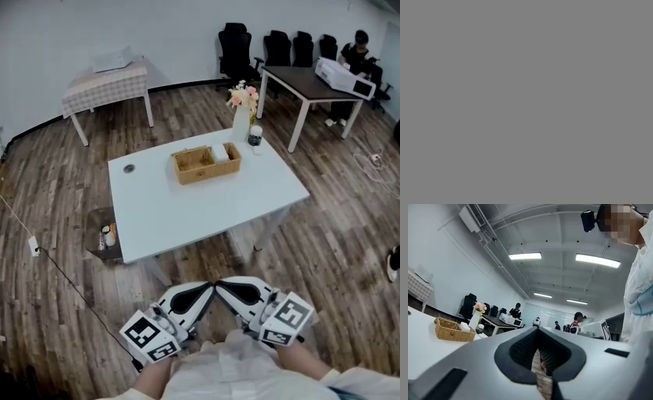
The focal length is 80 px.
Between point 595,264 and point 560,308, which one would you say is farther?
point 560,308

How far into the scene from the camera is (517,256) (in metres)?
2.152

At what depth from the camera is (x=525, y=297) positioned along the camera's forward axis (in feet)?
20.363

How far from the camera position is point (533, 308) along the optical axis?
229.11 inches

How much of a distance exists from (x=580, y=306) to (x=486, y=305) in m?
5.684

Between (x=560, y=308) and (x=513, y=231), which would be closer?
(x=513, y=231)

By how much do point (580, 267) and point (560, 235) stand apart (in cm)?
171.1

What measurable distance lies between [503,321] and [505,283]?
244.6cm

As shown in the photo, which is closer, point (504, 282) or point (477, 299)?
point (477, 299)

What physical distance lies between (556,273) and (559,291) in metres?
1.827

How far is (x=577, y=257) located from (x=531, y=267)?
273.7 centimetres

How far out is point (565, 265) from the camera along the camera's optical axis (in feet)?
9.465

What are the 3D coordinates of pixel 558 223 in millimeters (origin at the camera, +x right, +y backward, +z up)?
(718, -1270, 2052)

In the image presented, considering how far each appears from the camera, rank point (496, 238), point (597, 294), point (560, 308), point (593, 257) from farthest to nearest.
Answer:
point (560, 308)
point (597, 294)
point (496, 238)
point (593, 257)

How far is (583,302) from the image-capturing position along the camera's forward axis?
11.732ft

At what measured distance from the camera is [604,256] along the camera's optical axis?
56.36 inches

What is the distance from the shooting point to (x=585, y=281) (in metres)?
3.282

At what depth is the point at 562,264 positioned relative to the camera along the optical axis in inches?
111.57

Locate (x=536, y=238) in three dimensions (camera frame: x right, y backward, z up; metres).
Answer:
(0.170, -2.067, 2.161)

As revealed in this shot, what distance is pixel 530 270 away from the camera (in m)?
4.103

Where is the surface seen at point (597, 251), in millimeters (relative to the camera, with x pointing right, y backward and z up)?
(2142, -1533, 1536)

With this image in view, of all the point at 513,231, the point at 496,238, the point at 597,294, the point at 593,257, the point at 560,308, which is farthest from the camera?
the point at 560,308

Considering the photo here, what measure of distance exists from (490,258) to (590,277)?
4.646 metres
